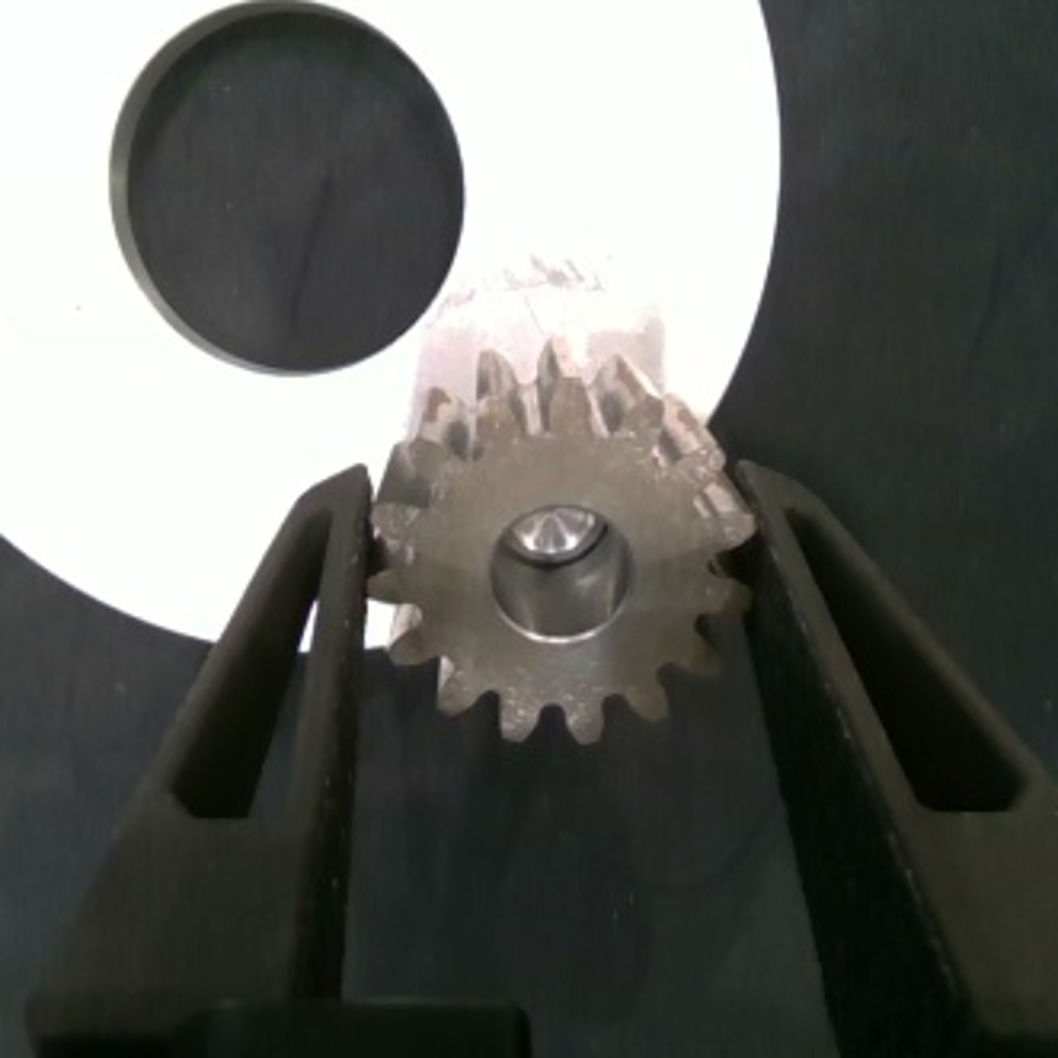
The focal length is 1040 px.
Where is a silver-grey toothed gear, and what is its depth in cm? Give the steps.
Position in the image: (583, 592)
Endpoints: (377, 536), (722, 551)
Apparent size = √((722 − 377)² + (551 − 536)²) = 345 px
Actual size ≈ 3.6 cm
Distance = focal length × actual size ÷ apparent size = 1040 × 3.6 ÷ 345 = 10.9 cm
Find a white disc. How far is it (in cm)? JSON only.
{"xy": [135, 452], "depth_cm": 16.0}
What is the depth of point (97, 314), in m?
0.154
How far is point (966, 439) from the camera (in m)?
0.158
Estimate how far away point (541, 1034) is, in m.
0.194
